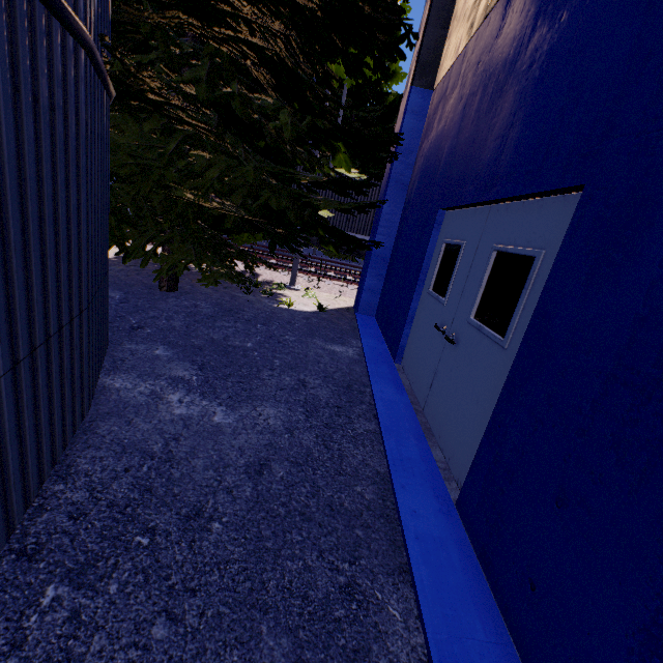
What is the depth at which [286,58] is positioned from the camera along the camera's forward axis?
5219mm

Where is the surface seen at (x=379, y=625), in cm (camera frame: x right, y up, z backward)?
(27, -162, -183)

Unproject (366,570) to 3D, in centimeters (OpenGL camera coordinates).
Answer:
(22, -152, -211)

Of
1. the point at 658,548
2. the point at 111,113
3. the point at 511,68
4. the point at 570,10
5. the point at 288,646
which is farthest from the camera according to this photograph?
the point at 111,113

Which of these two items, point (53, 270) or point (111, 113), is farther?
point (111, 113)

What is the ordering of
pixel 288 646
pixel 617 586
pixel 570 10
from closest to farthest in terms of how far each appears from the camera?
1. pixel 617 586
2. pixel 288 646
3. pixel 570 10

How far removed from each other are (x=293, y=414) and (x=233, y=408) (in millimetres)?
634

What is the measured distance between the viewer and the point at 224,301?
709 cm

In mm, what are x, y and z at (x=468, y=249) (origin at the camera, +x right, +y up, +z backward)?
(1567, 940, -3785)

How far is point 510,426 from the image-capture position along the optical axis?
2.24m

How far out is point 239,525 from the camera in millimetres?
2217

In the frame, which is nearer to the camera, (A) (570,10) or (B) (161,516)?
(B) (161,516)

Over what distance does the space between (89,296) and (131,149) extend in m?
2.61

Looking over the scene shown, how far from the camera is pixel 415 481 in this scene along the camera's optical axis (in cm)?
293

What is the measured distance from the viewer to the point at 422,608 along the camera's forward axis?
1913 millimetres

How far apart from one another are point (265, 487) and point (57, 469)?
1456 mm

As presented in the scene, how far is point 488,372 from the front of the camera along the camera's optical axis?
112 inches

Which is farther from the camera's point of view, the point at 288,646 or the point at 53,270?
the point at 53,270

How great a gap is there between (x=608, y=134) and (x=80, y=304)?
3.67 meters

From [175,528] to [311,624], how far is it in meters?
0.99

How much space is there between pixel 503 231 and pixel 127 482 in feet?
12.2

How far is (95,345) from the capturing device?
3.17m

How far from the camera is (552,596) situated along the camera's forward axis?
165 cm
